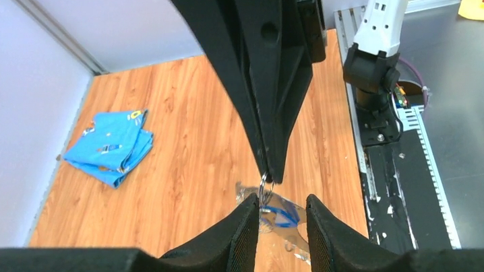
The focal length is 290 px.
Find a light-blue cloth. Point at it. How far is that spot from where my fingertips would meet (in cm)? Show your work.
Where the fingertips would meet: pixel (280, 196), depth: about 14.9 cm
Light-blue cloth: pixel (112, 147), depth: about 67.1 cm
Forward = object depth - fingertip depth = 67.1 - 14.9 = 52.2 cm
Right of the fingertips: about -39.1 cm
Down from the fingertips: about -4.8 cm
Straight-line distance = sqrt(forward^2 + right^2 + down^2) = sqrt(52.2^2 + (-39.1)^2 + (-4.8)^2) = 65.4 cm
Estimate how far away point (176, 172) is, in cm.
62.3
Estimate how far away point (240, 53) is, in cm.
13.8
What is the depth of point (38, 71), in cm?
71.4
